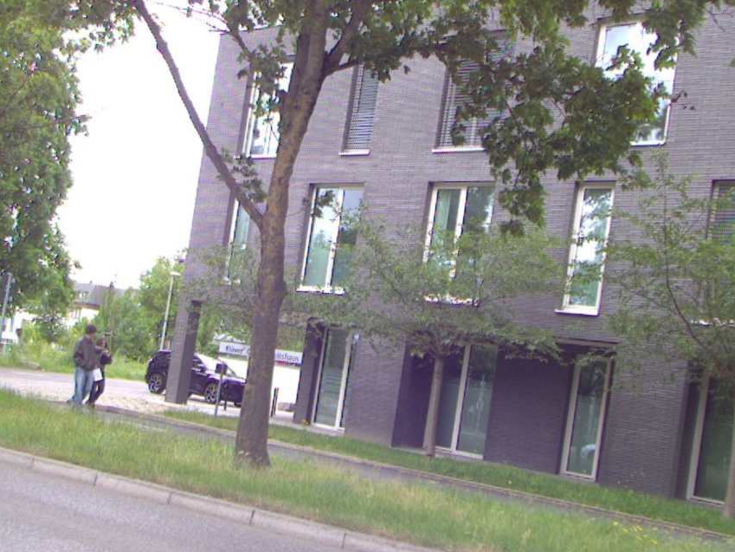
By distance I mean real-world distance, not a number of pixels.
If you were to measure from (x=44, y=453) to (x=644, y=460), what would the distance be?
1207 centimetres

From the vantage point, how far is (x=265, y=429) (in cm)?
1070

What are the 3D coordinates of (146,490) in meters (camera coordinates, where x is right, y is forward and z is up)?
(-2.26, 8.43, -2.11)

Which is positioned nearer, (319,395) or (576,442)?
(576,442)

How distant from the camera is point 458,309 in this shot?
16393 mm

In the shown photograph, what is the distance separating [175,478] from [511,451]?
496 inches

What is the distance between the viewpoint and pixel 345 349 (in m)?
24.5

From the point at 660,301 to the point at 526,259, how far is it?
10.4 feet

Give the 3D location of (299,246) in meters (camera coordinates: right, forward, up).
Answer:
(-1.82, 22.47, 0.71)

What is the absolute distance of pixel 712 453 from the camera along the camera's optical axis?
1816cm

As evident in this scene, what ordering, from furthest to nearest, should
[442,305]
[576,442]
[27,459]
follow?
[576,442] → [442,305] → [27,459]

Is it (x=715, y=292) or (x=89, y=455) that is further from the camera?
(x=715, y=292)

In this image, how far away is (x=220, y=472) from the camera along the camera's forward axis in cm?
947

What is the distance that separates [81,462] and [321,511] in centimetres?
307

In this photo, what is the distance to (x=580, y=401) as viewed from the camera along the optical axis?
775 inches

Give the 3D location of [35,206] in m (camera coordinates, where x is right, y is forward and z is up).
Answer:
(-12.67, 31.89, 2.54)

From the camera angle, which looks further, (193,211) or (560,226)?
(193,211)

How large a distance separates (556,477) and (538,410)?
4.28 meters

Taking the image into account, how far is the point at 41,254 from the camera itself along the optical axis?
1279 inches

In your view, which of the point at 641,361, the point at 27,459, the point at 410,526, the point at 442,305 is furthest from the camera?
the point at 442,305

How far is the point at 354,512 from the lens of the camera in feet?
26.9

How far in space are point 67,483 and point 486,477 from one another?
770cm

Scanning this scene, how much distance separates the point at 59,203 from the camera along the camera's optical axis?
35.4 meters
